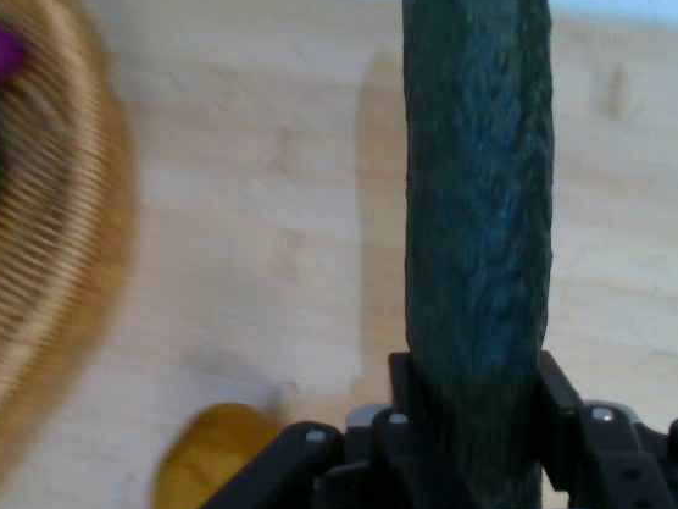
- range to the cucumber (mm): 153
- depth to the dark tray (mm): Not in view.
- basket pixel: (32, 291)
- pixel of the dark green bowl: Dark green bowl not found.
